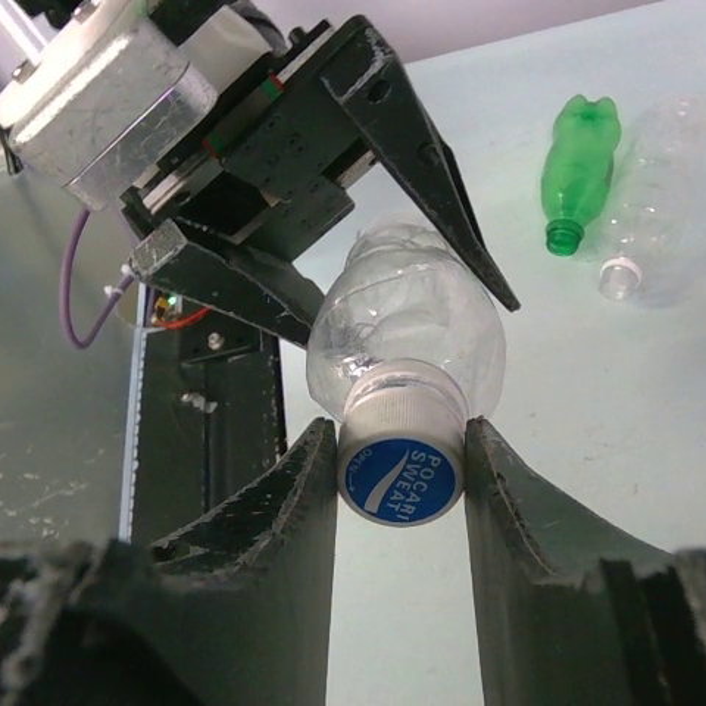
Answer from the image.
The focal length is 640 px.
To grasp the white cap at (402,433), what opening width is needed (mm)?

26 mm

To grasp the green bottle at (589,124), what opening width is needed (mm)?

56 mm

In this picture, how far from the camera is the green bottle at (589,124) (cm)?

56.0 cm

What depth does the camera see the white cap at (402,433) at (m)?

0.130 m

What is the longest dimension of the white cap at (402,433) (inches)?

1.5 in

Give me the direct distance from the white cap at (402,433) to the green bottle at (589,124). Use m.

0.510 m

